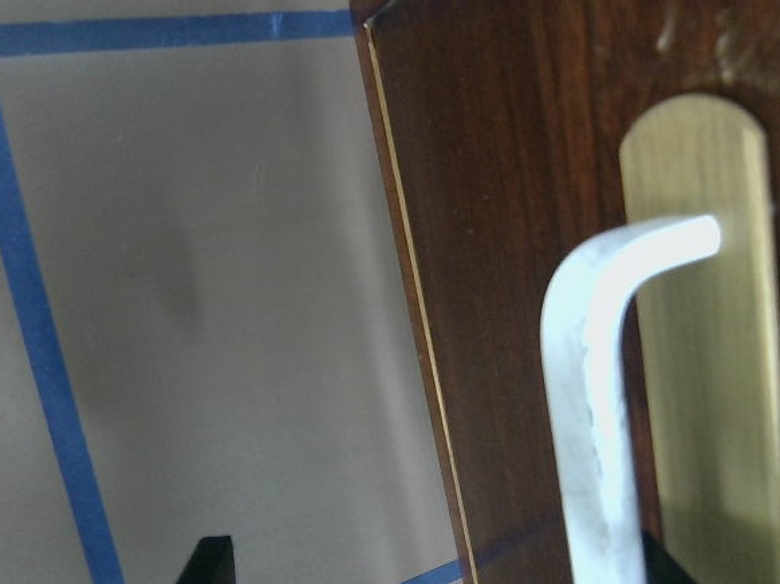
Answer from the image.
**For a straight-on approach to the drawer located at 515,335, what lateral and vertical repositioning does the gripper need first (metres)?**
right 0.033 meters and up 0.049 meters

**Is the brass-coloured plate located at 716,335 positioned less than 0.04 meters from the arm's fingertips? Write 1 for yes and 0 for no.**
0

**Determine the axial distance between the fingertips and the drawer located at 515,335. In metres, please.**
0.043 meters

